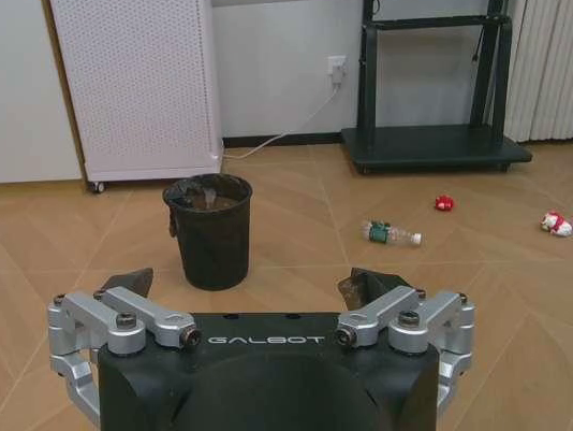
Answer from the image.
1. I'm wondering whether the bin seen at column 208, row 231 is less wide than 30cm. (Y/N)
Y.
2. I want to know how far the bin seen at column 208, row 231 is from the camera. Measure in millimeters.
Depth: 1082mm.
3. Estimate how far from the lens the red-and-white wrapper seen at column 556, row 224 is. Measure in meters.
The camera is 1.293m from the red-and-white wrapper seen at column 556, row 224.
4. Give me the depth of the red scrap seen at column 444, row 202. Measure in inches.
Roughly 58.1in.
